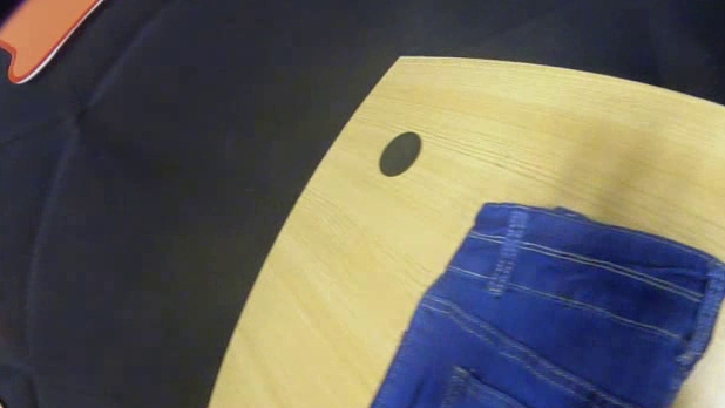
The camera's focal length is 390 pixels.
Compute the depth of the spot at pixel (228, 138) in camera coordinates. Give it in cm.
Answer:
40.1 cm
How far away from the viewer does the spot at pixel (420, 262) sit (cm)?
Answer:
32.2 cm
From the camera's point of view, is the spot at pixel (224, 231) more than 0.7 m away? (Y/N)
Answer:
N
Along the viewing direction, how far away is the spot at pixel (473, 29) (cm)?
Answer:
51.5 cm
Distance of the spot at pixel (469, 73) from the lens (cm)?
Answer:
39.4 cm
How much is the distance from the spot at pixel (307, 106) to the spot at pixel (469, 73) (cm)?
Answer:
18.4 cm
